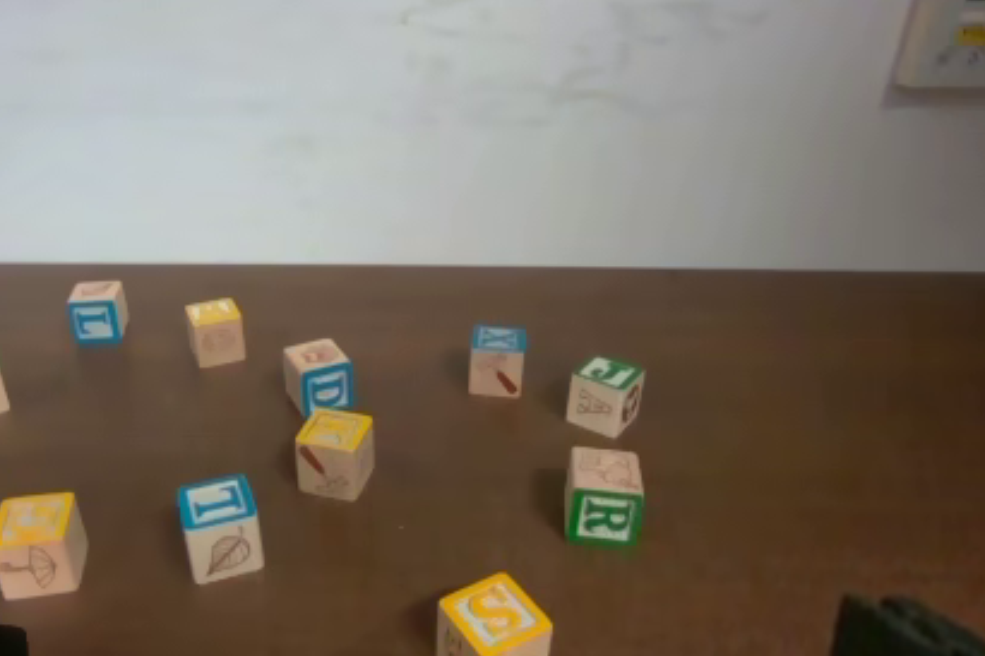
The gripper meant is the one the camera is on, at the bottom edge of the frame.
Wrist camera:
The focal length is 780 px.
TCP lateral offset to the W-sided cube at pixel (x=217, y=510): left by 7.0 cm
TCP lateral offset to the green R-sided cube at pixel (x=601, y=505): right by 9.2 cm
fingertip plane to the green R-sided cube at pixel (x=601, y=505): 20.9 cm
forward fingertip travel left to the W-sided cube at pixel (x=217, y=510): 19.3 cm
